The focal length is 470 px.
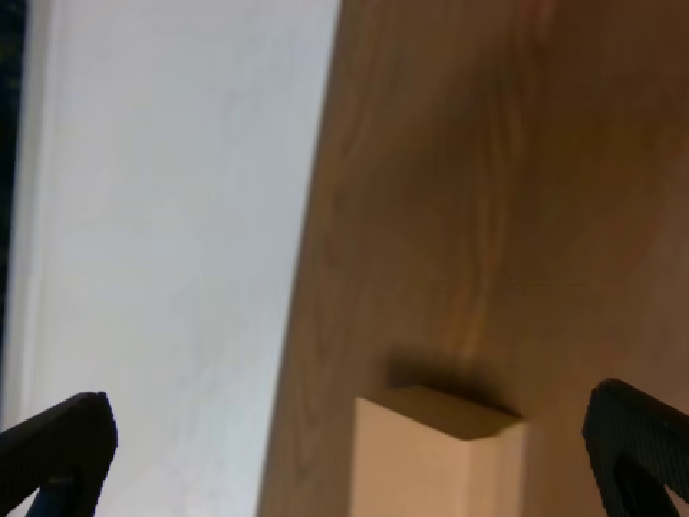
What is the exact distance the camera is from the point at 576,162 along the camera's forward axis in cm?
42.3

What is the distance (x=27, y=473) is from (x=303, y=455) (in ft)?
2.306

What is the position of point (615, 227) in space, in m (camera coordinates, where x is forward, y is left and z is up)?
(0.396, -0.228, 0.026)

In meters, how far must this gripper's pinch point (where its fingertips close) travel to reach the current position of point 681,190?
0.383

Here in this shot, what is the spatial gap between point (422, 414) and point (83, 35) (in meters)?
0.550

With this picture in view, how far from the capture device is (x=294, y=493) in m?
0.729

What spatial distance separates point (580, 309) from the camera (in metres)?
0.414

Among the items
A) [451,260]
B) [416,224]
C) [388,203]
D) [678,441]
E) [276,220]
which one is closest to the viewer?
[678,441]

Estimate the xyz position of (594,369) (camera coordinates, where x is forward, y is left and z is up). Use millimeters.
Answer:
(403, -215, -95)

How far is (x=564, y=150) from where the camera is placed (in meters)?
0.431

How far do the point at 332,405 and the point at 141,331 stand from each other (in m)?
0.285

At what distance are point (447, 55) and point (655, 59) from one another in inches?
8.73

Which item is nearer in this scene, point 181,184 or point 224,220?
point 181,184

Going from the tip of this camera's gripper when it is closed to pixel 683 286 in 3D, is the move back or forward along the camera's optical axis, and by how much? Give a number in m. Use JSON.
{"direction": "forward", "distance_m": 0.263}

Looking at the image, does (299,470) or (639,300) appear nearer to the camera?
(639,300)

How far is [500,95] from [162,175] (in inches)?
16.45

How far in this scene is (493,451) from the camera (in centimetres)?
39.6

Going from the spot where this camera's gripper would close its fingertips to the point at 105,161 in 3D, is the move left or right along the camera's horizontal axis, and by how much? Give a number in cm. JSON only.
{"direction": "left", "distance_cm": 28.7}

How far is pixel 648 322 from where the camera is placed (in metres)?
0.375

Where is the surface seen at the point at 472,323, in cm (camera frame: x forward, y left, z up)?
(49.9, -13.6, -6.9)

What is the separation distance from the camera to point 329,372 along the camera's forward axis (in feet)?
2.229

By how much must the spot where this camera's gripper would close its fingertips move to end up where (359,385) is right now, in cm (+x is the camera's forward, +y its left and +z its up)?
(53.4, -2.2, -13.7)

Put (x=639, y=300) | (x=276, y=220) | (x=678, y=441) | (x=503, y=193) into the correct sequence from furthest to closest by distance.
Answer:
(x=276, y=220), (x=503, y=193), (x=639, y=300), (x=678, y=441)

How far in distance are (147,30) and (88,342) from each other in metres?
0.394

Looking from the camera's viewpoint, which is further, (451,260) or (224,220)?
(224,220)

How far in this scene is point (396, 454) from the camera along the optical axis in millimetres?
435

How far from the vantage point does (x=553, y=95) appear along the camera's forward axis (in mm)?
440
